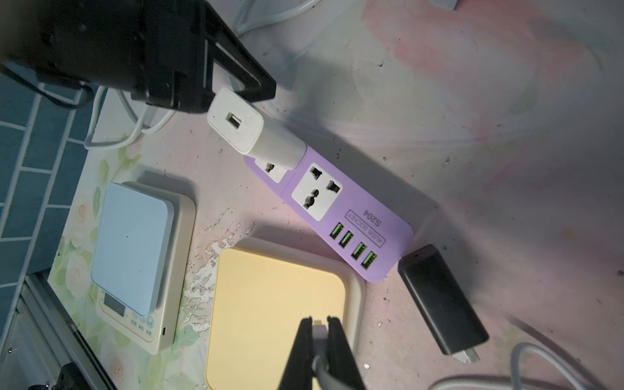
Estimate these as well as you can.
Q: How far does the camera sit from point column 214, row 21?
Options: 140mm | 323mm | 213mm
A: 140mm
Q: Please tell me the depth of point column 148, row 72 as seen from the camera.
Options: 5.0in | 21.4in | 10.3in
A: 5.0in
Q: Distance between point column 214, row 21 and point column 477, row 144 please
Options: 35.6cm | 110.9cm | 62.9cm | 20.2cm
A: 20.2cm
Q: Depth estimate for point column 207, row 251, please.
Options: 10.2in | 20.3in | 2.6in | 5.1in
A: 10.2in
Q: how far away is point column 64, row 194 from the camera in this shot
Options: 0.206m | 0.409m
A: 0.409m
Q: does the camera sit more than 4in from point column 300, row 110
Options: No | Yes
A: Yes
